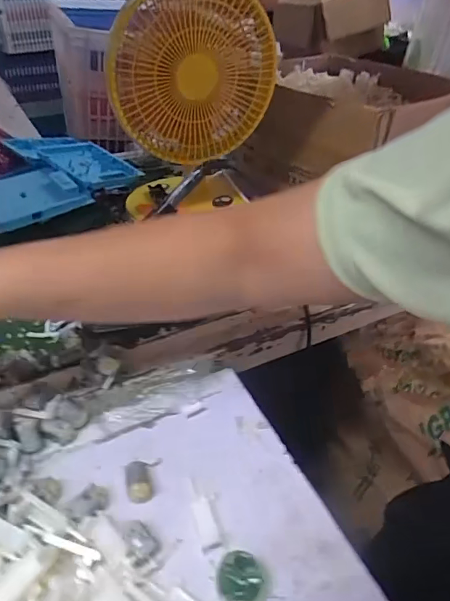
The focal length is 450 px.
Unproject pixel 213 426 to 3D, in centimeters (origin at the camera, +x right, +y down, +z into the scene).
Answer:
(-1.2, 11.4, 41.3)

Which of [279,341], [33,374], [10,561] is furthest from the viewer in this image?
[279,341]

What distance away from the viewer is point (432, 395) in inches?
35.34

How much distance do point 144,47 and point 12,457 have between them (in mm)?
441

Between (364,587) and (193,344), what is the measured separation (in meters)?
0.248

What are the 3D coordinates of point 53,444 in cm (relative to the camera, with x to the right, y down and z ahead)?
(-15.2, 12.6, 39.0)

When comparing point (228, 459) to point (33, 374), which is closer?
point (228, 459)

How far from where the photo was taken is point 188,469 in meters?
0.381

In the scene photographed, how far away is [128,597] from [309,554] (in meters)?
0.129

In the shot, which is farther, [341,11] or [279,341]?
[341,11]

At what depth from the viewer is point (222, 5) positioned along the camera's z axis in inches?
19.45

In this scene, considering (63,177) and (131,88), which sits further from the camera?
(63,177)

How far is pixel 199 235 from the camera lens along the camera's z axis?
1.058ft

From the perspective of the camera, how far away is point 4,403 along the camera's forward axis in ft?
1.350

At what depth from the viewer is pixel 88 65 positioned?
4.367ft

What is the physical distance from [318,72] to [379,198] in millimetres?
655

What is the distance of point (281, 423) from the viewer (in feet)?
3.413

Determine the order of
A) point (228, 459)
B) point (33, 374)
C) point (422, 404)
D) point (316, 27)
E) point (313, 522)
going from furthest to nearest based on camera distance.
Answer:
point (316, 27) → point (422, 404) → point (33, 374) → point (228, 459) → point (313, 522)

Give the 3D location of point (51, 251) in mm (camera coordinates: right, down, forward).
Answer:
(-122, -35, 303)

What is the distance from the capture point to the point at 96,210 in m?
0.690

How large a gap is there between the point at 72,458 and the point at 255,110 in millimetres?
474

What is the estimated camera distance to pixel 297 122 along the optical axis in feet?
2.183

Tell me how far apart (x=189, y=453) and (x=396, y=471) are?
767 millimetres
